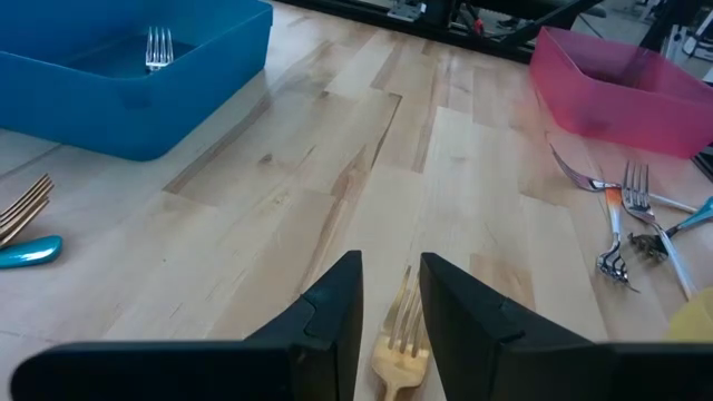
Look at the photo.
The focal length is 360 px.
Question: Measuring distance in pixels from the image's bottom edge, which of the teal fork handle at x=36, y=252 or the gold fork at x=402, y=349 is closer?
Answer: the gold fork

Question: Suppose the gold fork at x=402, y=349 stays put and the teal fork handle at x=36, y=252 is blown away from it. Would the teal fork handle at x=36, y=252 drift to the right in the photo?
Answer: no

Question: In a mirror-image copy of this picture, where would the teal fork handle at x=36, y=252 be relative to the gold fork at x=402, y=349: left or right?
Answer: right

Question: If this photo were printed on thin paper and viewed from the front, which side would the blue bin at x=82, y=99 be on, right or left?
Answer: left

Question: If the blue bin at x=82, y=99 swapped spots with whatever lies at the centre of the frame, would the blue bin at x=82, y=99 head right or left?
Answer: right

